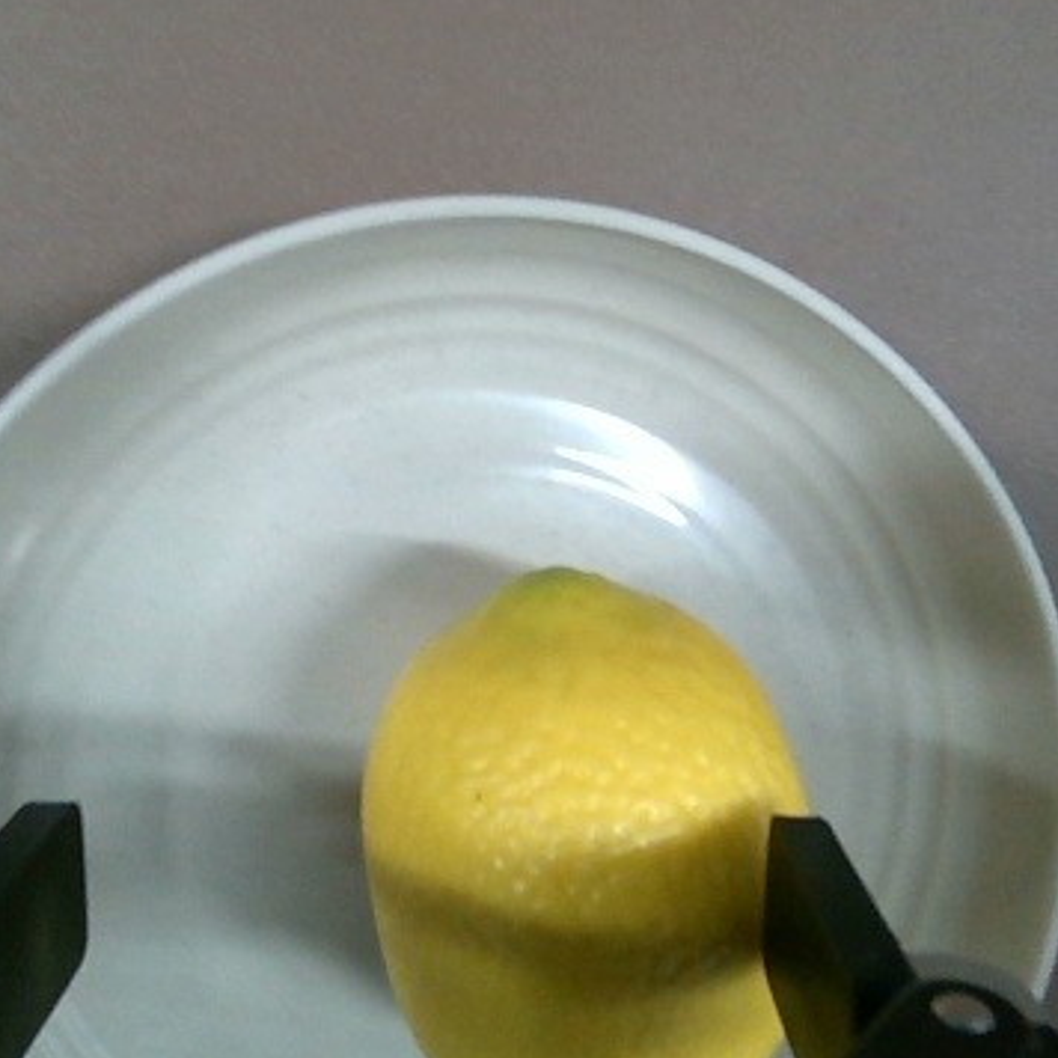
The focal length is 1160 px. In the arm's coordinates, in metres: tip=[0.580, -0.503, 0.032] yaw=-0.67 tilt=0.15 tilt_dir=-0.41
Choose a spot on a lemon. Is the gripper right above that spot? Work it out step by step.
Lemon: pixel (578, 777)
Spot straight below the gripper: (424, 867)
Offset right in the image ≈ 0.017 m
Offset up in the image ≈ 0.020 m
Image right, in the arm's axes = (cos(yaw), sin(yaw)) = (cos(-0.67), sin(-0.67)) = (0.784, -0.621)
Image up, in the arm's axes = (-sin(yaw), cos(yaw)) = (0.621, 0.784)
Move = offset right × image right + offset up × image up = 0.017 × (0.784, -0.621) + 0.020 × (0.621, 0.784) = (0.026, 0.005) m
Goal = tip + move = (0.580, -0.503) + (0.026, 0.005) = (0.606, -0.498) m
Distance to move = √(0.026² + 0.005²) = 0.026 m
Lined up (within 0.02 m)? 0.026 ≥ 0.02, so no
